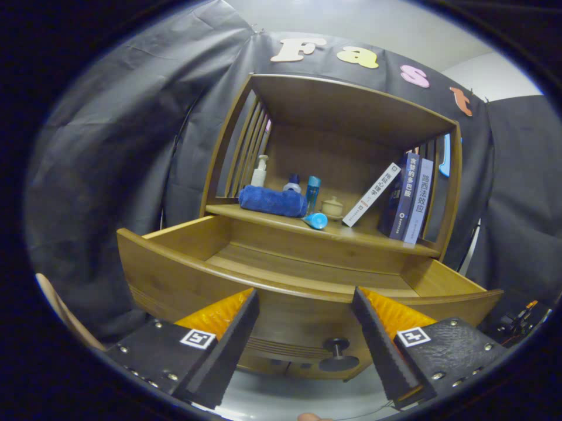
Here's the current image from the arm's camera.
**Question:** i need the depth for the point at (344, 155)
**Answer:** 662 mm

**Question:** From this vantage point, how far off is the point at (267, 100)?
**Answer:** 503 mm

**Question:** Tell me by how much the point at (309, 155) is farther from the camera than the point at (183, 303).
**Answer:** 527 mm

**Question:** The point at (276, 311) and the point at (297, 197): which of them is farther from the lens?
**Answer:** the point at (297, 197)

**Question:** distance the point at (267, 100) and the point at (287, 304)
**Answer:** 602 mm

